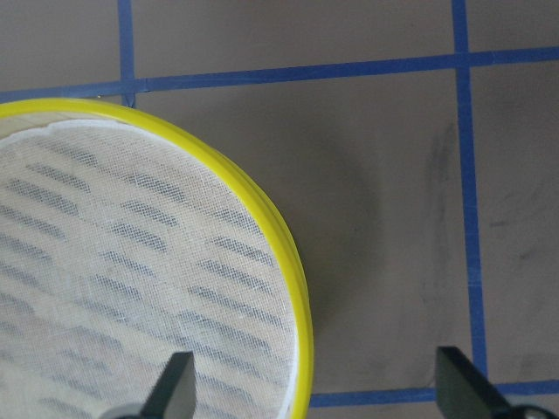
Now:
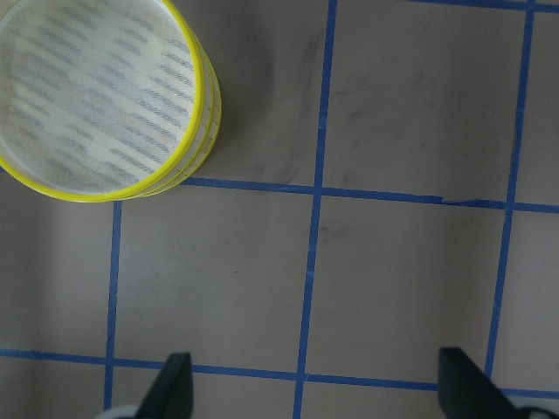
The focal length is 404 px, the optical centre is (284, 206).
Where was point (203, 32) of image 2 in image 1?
[256, 157]
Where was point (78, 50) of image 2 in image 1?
[45, 254]
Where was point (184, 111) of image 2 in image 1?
[263, 344]
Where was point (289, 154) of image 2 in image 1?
[425, 337]
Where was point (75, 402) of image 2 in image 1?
out of view
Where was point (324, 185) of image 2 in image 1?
[492, 380]
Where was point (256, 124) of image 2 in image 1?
[362, 294]
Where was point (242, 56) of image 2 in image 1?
[324, 186]
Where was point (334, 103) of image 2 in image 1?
[488, 242]
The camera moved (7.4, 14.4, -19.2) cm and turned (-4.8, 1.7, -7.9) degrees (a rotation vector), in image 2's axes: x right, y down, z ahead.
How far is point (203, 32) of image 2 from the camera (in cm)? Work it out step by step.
Same point in image 1: (256, 157)
Lens distortion: small
Corrected for the turn = (256, 157) rotated by (4.8, -1.7, 7.9) degrees = (253, 118)
Parallax in y = 118 − 32 = 86 px
Pixels from centre = 118 − 206 = -88 px
Depth = (focal length × move down − pixels from centre × move ahead) / parallax = (404 × 14.4 − (-88) × (-19.2)) / 86 = (5817.6 − 1689.6) / 86 = 4128 / 86 = 48.0 cm
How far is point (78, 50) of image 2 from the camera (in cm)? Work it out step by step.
Same point in image 1: (45, 254)
Lens distortion: small
Corrected for the turn = (45, 254) rotated by (4.8, -1.7, 7.9) degrees = (27, 186)
Parallax in y = 186 − 50 = 136 px
Pixels from centre = 186 − 206 = -20 px
Depth = (focal length × move down − pixels from centre × move ahead) / parallax = (404 × 14.4 − (-20) × (-19.2)) / 136 = (5817.6 − 384) / 136 = 5433.6 / 136 = 40.0 cm
